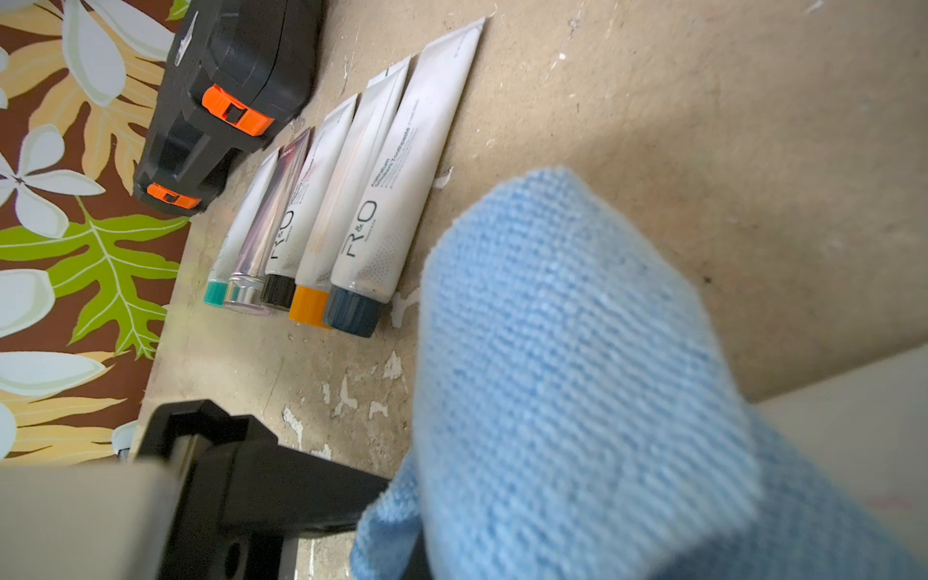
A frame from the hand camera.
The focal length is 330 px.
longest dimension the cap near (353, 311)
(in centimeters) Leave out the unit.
2.6
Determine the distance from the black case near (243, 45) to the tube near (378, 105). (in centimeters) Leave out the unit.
15.2
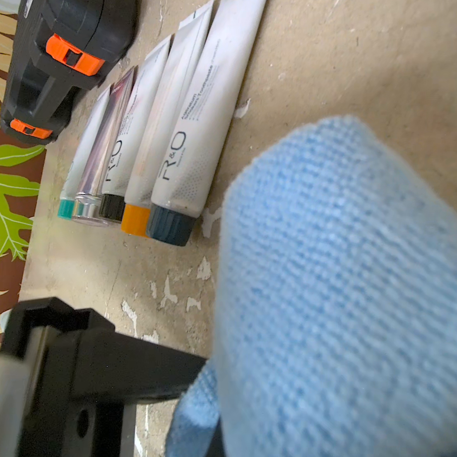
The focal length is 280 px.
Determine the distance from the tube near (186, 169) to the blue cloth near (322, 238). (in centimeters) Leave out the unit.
12.7
